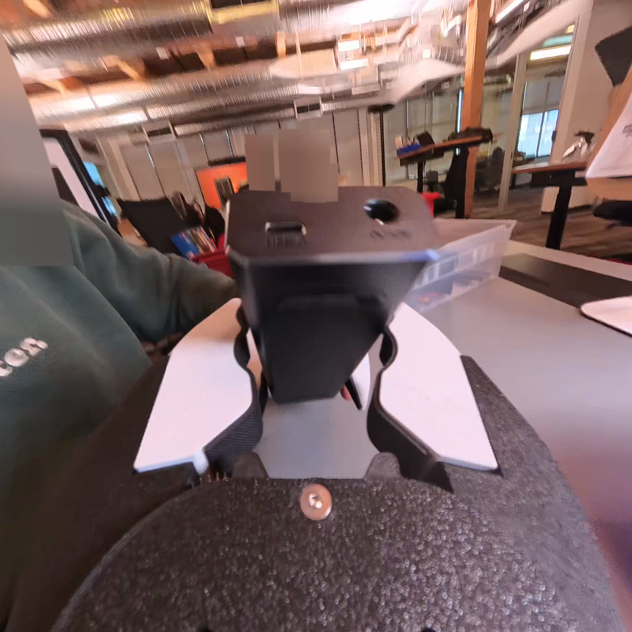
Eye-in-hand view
Along the viewing direction, how far away is the surface at column 4, row 522? Answer in a sentence. Along the camera's viewing axis, the surface at column 4, row 522 is 0.17 m out.
How do the surface at column 524, row 441 and the surface at column 223, row 179 compare, which is closer to the camera? Answer in a sentence. Weighing the surface at column 524, row 441 against the surface at column 223, row 179 for camera distance, the nearer is the surface at column 524, row 441.
Is the surface at column 468, row 90 more distant from the camera than 7 m? Reply YES or NO. NO
what is distance between the surface at column 468, row 90 and the surface at column 524, row 441
Answer in a sentence. The distance separating the surface at column 468, row 90 and the surface at column 524, row 441 is roughly 5.21 m.
Has the surface at column 527, row 242 got more than 2 m of space between it and the camera? Reply YES or NO. YES
the surface at column 388, row 284 further than 0.03 m from cam
Reply YES or NO. YES
